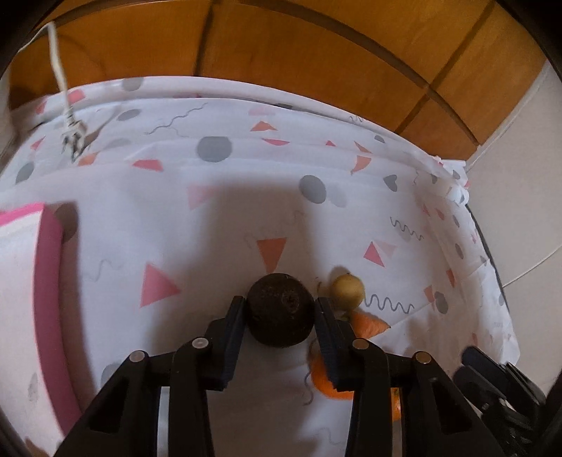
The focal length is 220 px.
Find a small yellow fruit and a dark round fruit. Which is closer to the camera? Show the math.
Small yellow fruit: at (348, 289), depth ~ 14.8 cm
Dark round fruit: at (280, 307), depth ~ 11.1 cm
Depths: 11.1 < 14.8
Answer: dark round fruit
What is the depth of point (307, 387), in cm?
11.4
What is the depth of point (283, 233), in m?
0.168
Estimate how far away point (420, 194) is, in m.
0.298
